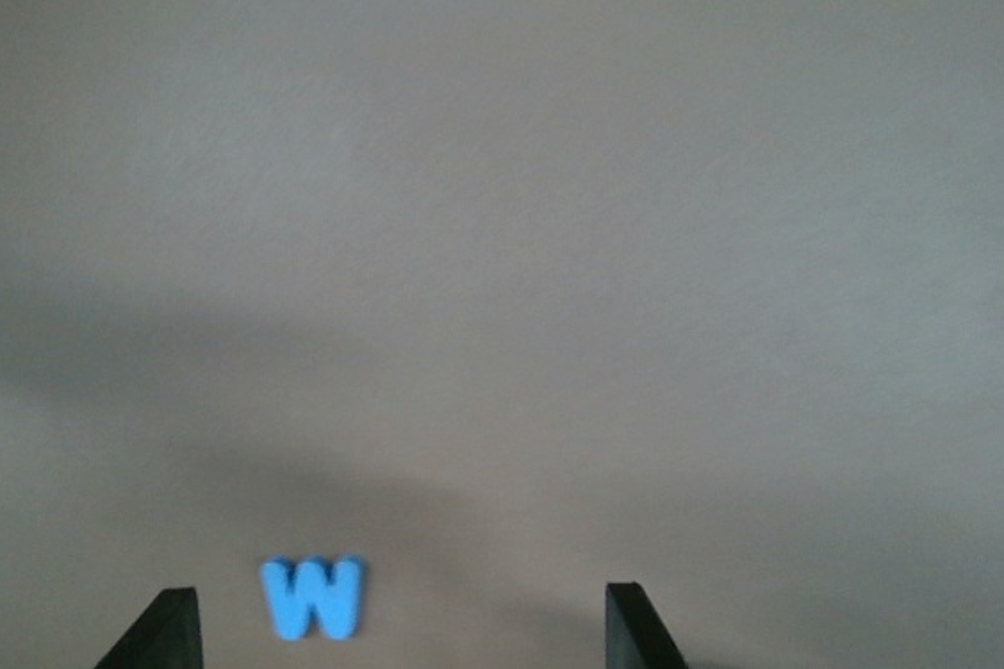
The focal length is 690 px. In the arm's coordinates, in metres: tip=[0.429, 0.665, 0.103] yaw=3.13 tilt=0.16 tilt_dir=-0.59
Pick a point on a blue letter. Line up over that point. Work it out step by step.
Blue letter: at (300, 591)
Going straight down, the gripper lands at: (455, 488)
Offset right in the picture ≈ -0.061 m
Offset up in the picture ≈ -0.040 m
Picture right, in the arm's axes = (cos(yaw), sin(yaw)) = (cos(3.13), sin(3.13)) = (-1.000, 0.012)
Picture up, in the arm's axes = (-sin(yaw), cos(yaw)) = (-0.012, -1.000)
Move = offset right × picture right + offset up × picture up = -0.061 × (-1.000, 0.012) + (-0.040) × (-0.012, -1.000) = (0.061, 0.039) m
Goal = tip + move = (0.429, 0.665) + (0.061, 0.039) = (0.490, 0.704) m
Length of the move = √(0.061² + 0.039²) = 0.072 m
Lined up to begin with (within 0.02 m)? 0.072 ≥ 0.02, so no
